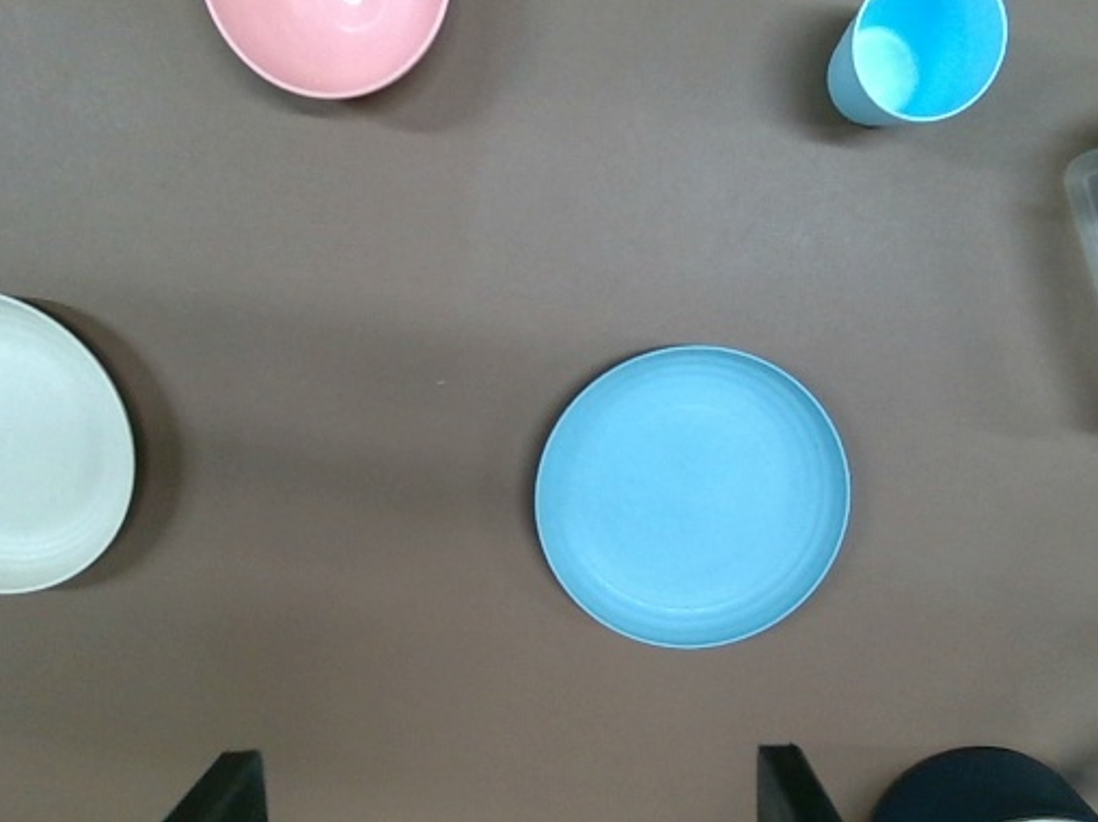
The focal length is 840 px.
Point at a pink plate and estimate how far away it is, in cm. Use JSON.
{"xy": [333, 14], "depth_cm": 48.6}
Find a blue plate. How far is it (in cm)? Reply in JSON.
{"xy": [691, 482], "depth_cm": 55.0}
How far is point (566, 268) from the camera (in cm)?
52.5
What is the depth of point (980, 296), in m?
0.526
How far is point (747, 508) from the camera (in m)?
0.553
